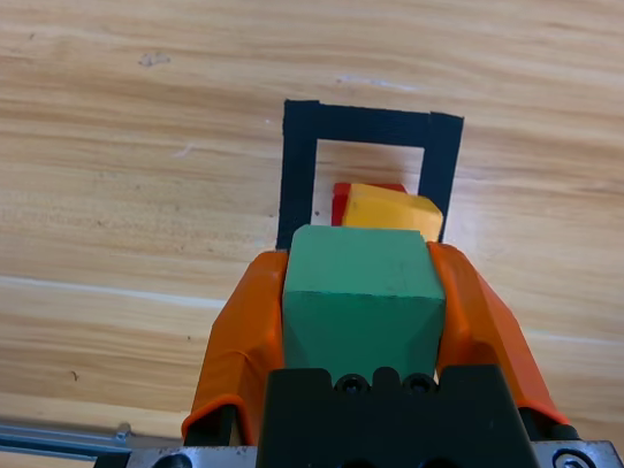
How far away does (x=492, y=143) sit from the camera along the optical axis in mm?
257

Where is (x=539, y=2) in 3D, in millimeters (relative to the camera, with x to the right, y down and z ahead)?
(121, -123, 236)

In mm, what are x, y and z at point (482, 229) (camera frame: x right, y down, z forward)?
(104, -3, 272)

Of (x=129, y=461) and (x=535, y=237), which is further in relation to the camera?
(x=535, y=237)

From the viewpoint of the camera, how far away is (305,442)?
0.067 m

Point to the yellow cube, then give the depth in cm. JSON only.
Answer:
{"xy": [392, 211], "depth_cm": 18.9}

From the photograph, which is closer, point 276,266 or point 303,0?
point 276,266

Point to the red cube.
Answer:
(340, 199)

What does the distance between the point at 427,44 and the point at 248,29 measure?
3.91 inches

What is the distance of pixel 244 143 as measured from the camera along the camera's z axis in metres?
0.269

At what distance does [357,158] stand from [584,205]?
138mm

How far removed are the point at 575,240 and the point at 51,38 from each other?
330mm

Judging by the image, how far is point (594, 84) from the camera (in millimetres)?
244

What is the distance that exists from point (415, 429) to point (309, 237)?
0.238 ft

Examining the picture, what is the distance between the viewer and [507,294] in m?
0.282

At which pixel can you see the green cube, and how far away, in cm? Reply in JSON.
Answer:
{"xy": [362, 290], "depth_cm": 11.2}

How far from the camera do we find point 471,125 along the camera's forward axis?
256mm

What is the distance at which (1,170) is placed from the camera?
11.25 inches

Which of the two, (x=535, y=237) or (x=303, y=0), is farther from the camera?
(x=535, y=237)

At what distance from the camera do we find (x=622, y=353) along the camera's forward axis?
0.286 m

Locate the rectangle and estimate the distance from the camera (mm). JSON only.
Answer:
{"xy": [296, 166], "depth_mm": 271}
